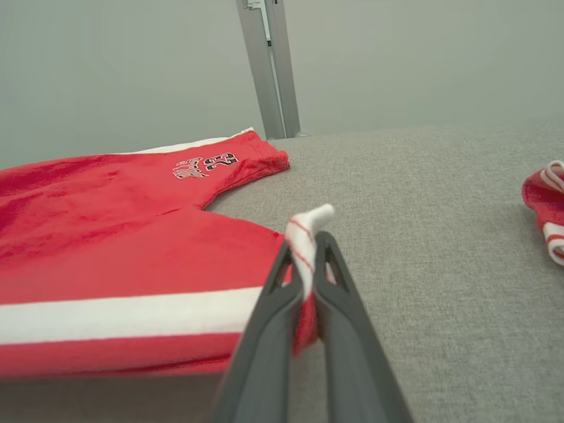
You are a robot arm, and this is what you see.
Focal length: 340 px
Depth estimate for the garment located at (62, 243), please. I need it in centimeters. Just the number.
22.0
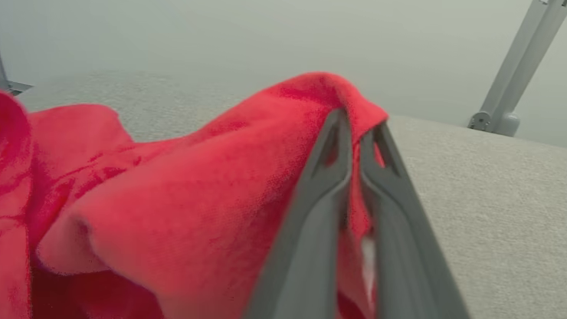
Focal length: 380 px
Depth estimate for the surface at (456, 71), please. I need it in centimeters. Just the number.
49.2
